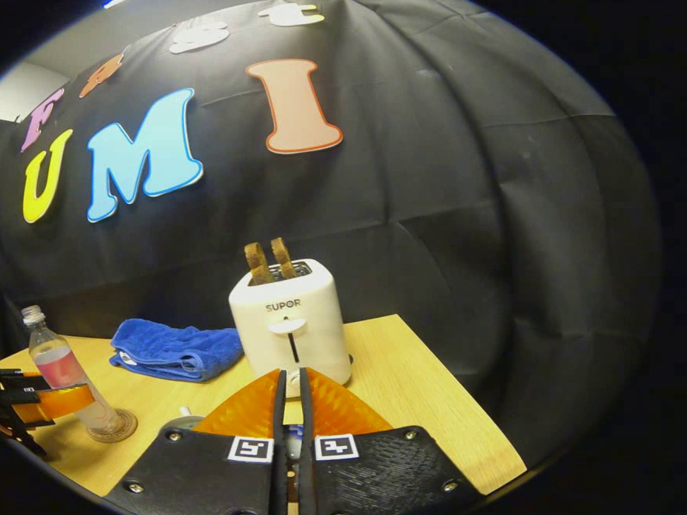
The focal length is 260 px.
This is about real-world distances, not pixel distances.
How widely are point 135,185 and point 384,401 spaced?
615 mm

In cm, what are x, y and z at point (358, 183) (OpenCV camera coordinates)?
(3.4, -16.6, 47.7)

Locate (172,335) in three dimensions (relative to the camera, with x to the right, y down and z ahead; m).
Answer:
(-0.347, 0.188, 0.404)

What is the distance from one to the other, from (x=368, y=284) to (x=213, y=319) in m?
0.33

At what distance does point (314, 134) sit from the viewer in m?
0.45

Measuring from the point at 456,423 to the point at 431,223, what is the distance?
0.38 m

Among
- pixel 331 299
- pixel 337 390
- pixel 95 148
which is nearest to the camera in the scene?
pixel 337 390

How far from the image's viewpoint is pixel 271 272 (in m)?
0.32

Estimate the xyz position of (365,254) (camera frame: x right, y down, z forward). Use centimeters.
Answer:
(4.4, -0.6, 49.2)

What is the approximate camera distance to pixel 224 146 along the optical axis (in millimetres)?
408

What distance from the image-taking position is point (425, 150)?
1.428ft

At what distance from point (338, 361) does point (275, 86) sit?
605mm

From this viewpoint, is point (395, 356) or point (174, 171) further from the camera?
point (174, 171)

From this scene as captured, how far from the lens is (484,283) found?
408 millimetres

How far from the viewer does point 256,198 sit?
0.44m

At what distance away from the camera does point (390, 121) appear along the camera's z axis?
459 millimetres

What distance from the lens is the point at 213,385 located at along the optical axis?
0.912 feet

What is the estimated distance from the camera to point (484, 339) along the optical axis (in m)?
0.41

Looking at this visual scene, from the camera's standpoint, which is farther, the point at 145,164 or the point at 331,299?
the point at 145,164

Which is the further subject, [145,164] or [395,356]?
[145,164]

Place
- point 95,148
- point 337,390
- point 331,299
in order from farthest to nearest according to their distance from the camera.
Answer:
point 95,148 > point 331,299 > point 337,390

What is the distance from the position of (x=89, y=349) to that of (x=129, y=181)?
1.679 feet

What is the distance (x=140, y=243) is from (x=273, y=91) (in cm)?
47.9
